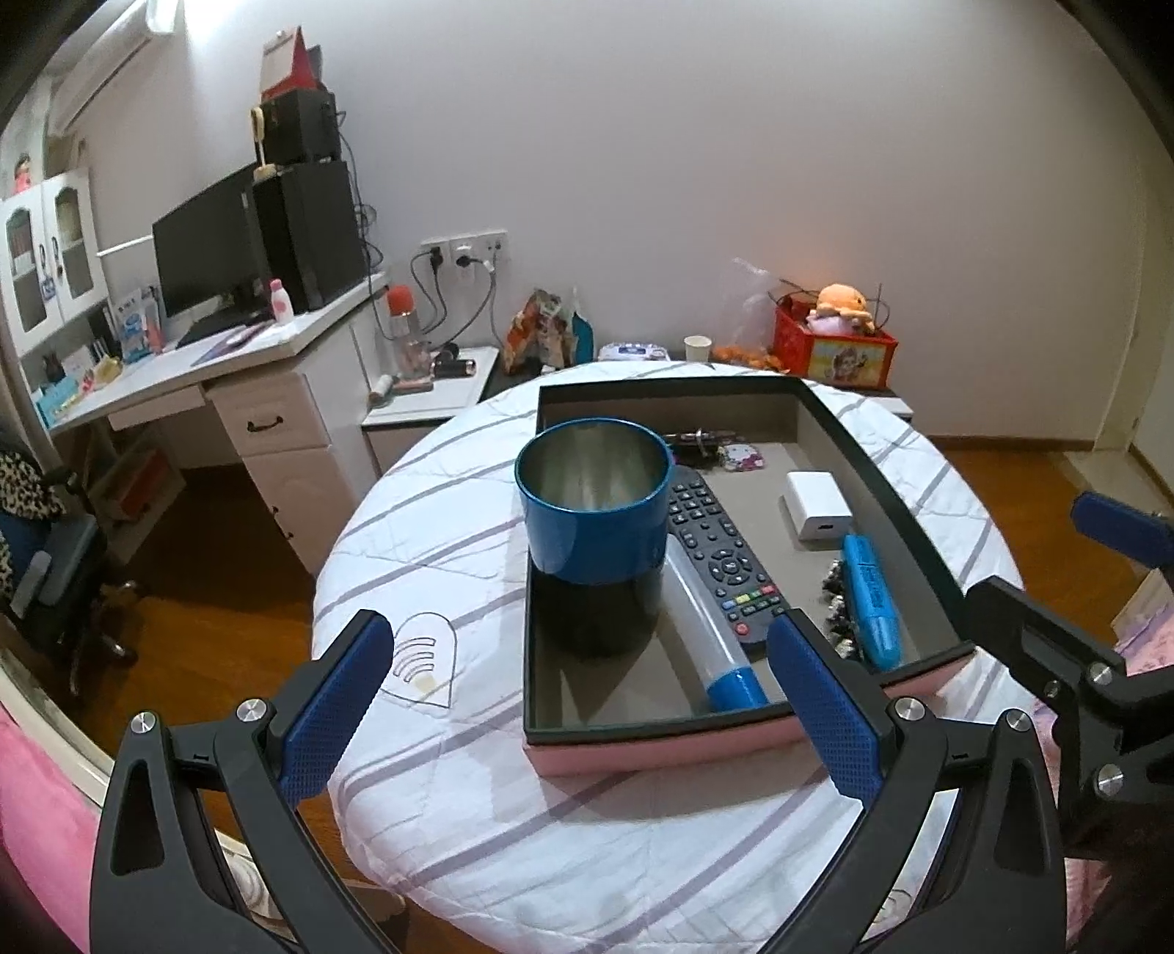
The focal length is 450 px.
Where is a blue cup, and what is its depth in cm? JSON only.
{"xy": [593, 478], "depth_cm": 21.5}
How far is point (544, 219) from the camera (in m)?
1.053
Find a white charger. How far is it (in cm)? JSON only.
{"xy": [813, 498], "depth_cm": 28.8}
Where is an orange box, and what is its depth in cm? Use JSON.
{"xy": [833, 359], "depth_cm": 104.2}
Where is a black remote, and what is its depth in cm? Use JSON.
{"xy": [748, 597], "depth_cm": 24.1}
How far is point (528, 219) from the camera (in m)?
1.052
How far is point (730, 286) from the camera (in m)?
1.141
